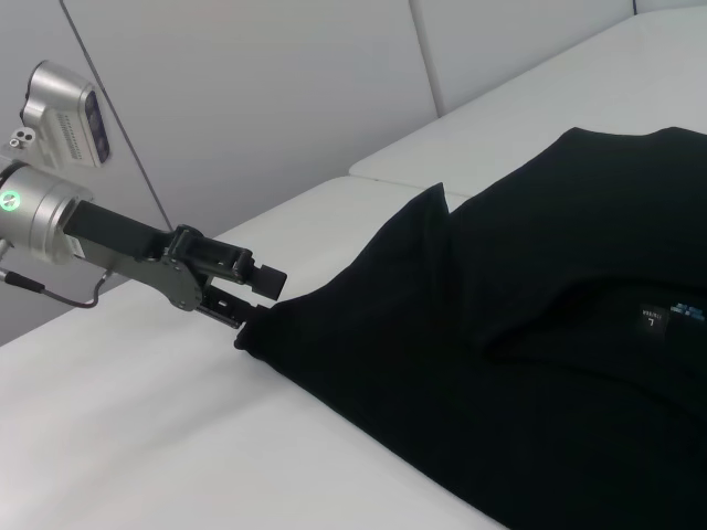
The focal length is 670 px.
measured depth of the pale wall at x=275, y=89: 34 in
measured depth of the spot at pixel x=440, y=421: 15 in
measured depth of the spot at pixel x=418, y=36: 36 in
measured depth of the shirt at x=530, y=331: 17 in
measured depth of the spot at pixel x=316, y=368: 18 in
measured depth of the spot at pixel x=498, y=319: 18 in
